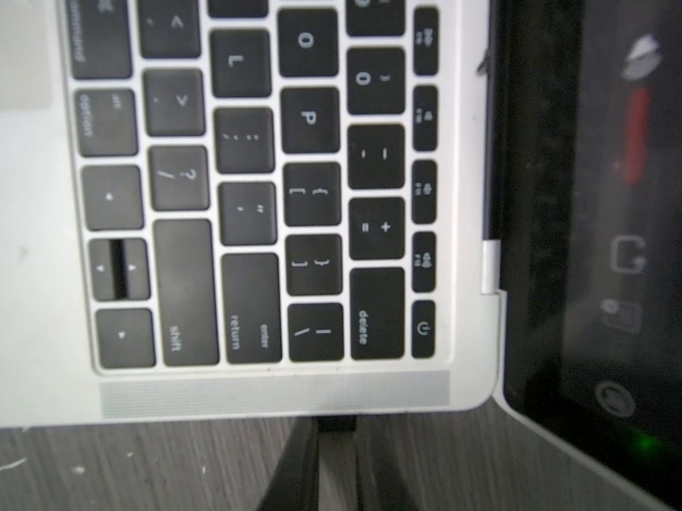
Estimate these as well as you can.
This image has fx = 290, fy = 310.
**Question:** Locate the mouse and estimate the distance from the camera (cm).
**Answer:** I can't find the mouse in this picture.

**Question:** Compute the depth of the wireless mouse receiver in camera coordinates. Reply in plain English.
**Answer:** In this image, the depth of the wireless mouse receiver is roughly 9.2 cm.

**Question:** Any idea how far the point at (x=201, y=453) is from the point at (x=503, y=494)? Reply in plain English.
**Answer:** The estimated distance from the point at (x=503, y=494) to the point at (x=201, y=453) is 10.5 cm.

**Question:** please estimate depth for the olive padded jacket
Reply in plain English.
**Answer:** I can't find the olive padded jacket in this picture.

